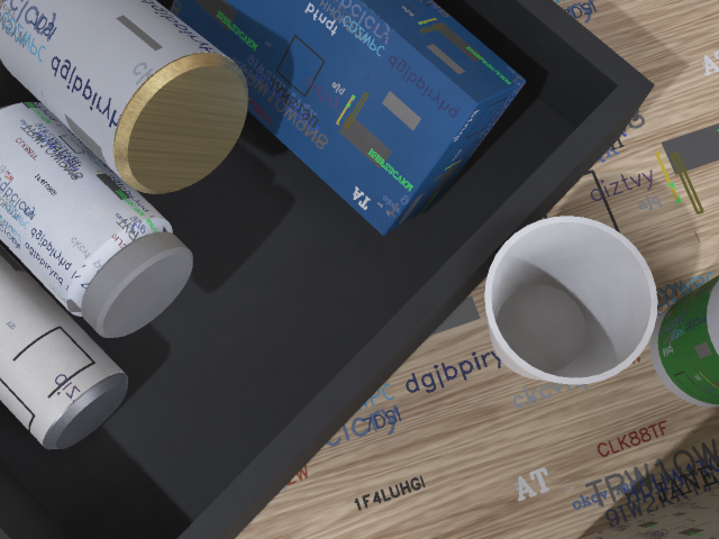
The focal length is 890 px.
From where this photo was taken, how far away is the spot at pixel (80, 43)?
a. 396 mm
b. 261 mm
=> a. 396 mm
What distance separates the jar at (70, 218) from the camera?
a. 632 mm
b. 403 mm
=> b. 403 mm
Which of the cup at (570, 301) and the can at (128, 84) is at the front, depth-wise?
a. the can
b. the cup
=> a. the can
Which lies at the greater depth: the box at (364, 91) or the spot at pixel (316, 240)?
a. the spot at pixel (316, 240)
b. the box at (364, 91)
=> a. the spot at pixel (316, 240)
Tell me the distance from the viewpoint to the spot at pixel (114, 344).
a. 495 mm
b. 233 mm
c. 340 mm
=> a. 495 mm
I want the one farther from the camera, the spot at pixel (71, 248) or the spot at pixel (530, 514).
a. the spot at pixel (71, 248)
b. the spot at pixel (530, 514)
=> b. the spot at pixel (530, 514)
